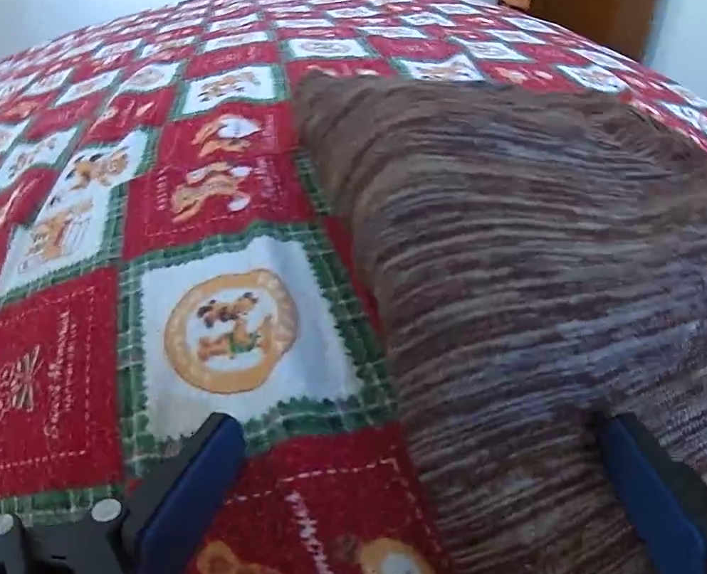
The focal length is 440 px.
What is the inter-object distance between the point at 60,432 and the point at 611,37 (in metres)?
2.606

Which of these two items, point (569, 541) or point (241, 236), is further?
point (241, 236)

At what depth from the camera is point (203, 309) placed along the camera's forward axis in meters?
0.154

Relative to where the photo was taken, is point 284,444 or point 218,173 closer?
point 284,444

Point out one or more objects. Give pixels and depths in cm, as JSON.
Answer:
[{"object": "red-and-white checked quilt", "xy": [219, 335], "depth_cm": 14.5}, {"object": "brown knit garment", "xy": [575, 292], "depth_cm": 10.7}]

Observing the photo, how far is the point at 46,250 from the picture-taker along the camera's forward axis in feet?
0.614

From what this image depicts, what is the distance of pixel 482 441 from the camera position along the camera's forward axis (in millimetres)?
91

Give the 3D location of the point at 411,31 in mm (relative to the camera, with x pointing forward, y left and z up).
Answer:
(488, -64, 330)

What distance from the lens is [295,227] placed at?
0.188m

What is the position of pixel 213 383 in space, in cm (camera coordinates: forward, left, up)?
(13.1, 4.5, -3.0)

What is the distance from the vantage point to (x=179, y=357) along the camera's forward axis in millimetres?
139

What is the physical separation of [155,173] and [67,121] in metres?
0.212

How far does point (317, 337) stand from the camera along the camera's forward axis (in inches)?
5.72

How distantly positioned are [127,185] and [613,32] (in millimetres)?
2498

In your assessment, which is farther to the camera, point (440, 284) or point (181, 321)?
point (181, 321)

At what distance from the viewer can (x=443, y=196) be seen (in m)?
0.127

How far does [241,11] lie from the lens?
0.663 metres

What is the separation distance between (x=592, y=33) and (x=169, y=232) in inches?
102.83
